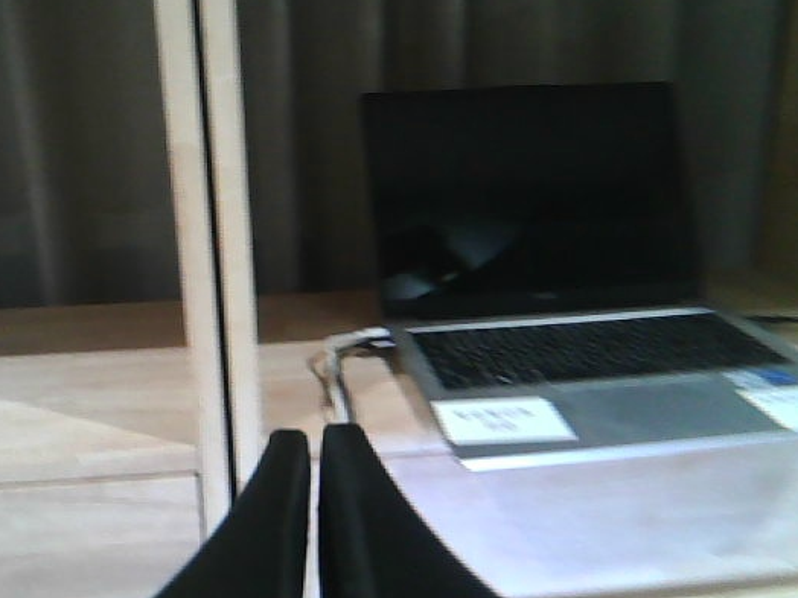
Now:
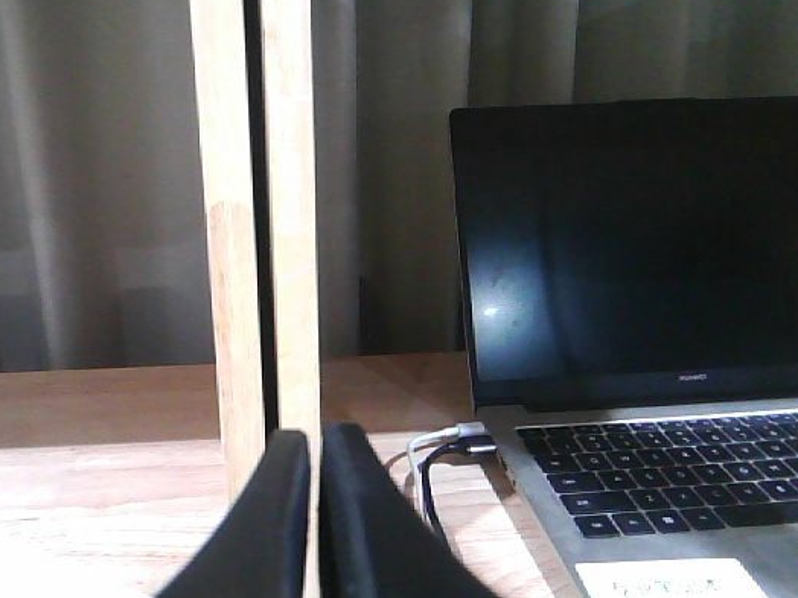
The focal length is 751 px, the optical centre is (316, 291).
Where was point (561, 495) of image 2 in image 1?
[435, 368]
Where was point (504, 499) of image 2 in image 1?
[395, 376]
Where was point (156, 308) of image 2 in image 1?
[132, 258]
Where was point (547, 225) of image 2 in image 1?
[436, 182]
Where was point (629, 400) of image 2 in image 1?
[495, 313]
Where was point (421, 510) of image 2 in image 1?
[333, 381]
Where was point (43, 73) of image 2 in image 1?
[39, 64]
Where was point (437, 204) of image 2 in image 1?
[361, 172]
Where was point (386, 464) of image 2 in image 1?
[312, 358]
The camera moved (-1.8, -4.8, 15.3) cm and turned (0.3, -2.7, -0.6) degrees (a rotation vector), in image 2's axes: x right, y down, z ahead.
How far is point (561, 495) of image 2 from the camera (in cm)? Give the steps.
Match in image 1: (435, 368)
Lens distortion: small
With the camera's turn undone = (435, 368) rotated by (-0.3, 2.7, 0.6) degrees = (471, 374)
Disparity in y = 374 - 495 = -121 px
Pixels from centre = 374 - 291 = 83 px
Depth = (focal length * move down - pixels from centre * move ahead) / disparity = (751 * (-4.8) - 83 * 15.3) / (-121) = (-3604.8 - 1269.9) / (-121) = -4874.7 / (-121) = 40.3 cm
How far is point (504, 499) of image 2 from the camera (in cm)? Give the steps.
Match in image 1: (395, 376)
Lens distortion: small
With the camera's turn undone = (395, 376) rotated by (-0.3, 2.7, 0.6) degrees = (430, 382)
Disparity in y = 382 - 499 = -117 px
Pixels from centre = 382 - 291 = 91 px
Depth = (focal length * move down - pixels from centre * move ahead) / disparity = (751 * (-4.8) - 91 * 15.3) / (-117) = (-3604.8 - 1392.3) / (-117) = -4997.1 / (-117) = 42.7 cm
